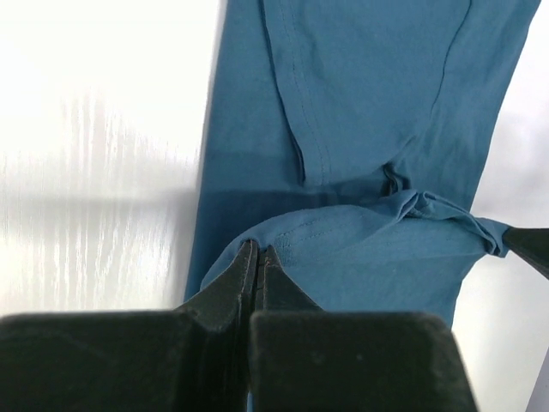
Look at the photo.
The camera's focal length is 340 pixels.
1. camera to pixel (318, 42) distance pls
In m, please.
0.195 m
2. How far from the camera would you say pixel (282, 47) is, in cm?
18.4 cm
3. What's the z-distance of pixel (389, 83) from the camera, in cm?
22.6 cm
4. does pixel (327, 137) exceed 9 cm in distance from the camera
Yep
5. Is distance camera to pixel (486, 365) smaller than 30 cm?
Nope
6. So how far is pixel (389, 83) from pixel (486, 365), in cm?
41.6 cm
